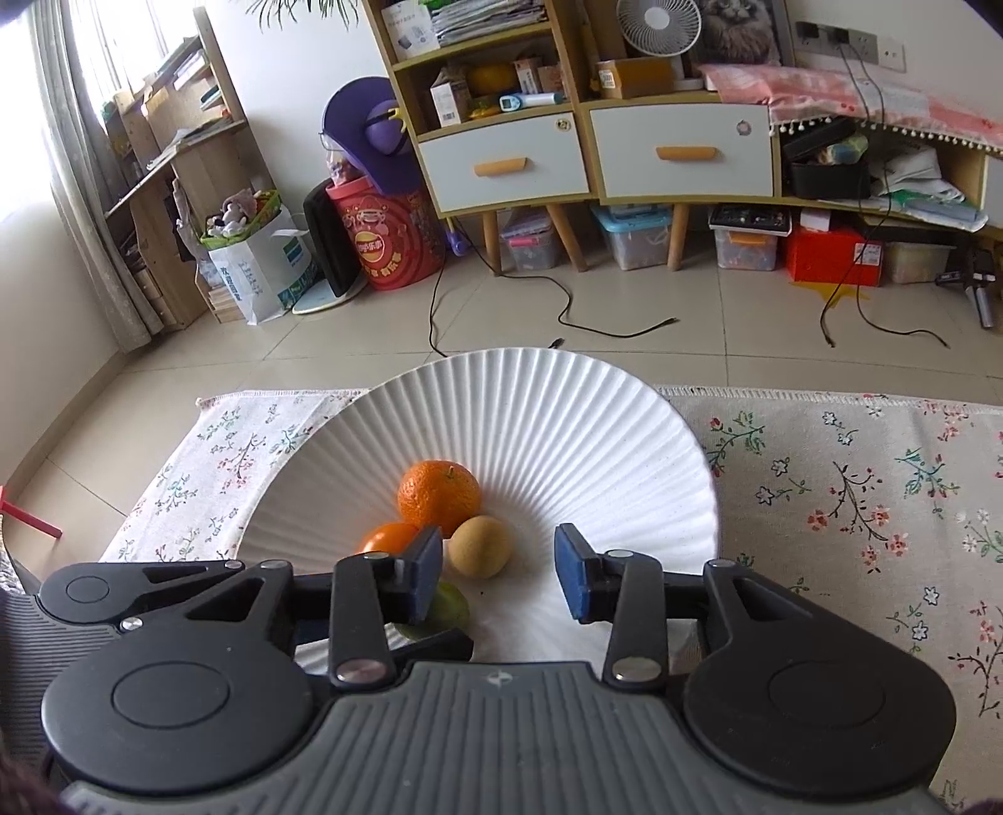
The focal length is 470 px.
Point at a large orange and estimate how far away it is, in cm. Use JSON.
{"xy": [440, 493], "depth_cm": 19.4}
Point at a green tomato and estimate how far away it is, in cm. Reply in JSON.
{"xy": [451, 609], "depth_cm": 16.3}
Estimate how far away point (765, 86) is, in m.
0.587
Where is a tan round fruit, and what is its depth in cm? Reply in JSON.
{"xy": [478, 550], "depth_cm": 18.0}
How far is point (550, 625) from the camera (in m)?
0.159
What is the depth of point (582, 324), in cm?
91.6
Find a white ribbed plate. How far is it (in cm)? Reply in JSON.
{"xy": [562, 437], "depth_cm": 21.3}
